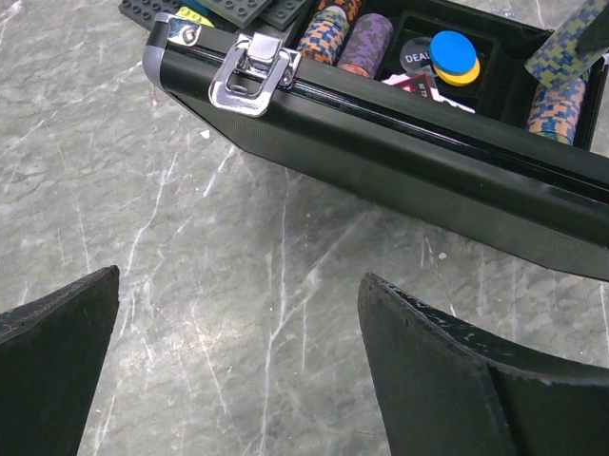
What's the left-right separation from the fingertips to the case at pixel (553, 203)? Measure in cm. right by 12.0
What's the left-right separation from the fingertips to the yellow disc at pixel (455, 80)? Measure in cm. right by 20.8
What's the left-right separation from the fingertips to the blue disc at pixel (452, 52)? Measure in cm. right by 20.5
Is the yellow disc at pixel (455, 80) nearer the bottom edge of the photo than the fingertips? no
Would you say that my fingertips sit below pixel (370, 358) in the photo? no
